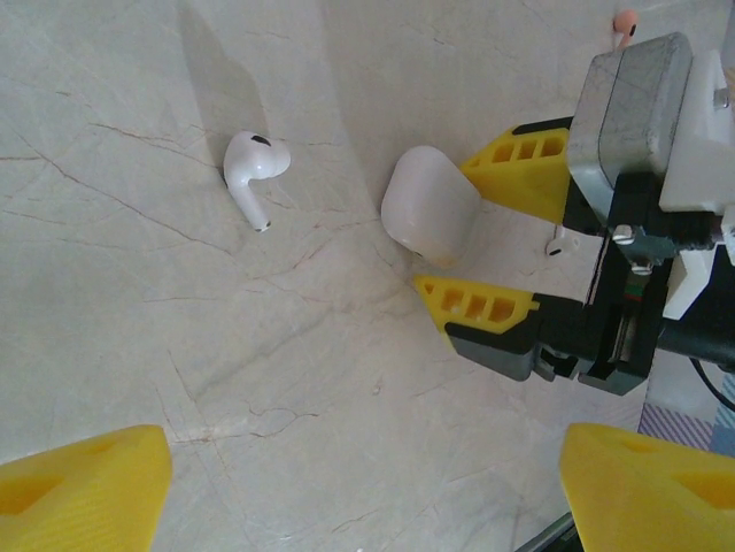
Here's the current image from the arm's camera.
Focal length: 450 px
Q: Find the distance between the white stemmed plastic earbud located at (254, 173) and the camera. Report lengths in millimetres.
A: 144 millimeters
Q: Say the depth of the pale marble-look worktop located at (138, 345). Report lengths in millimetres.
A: 139 millimeters
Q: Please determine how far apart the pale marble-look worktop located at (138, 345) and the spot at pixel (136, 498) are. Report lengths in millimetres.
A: 67 millimeters
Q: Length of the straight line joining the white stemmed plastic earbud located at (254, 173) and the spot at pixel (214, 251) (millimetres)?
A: 30 millimeters
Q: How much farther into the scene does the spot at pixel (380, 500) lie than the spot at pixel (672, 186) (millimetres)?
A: 122 millimeters
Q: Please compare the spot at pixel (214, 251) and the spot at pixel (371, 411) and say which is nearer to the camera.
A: the spot at pixel (214, 251)
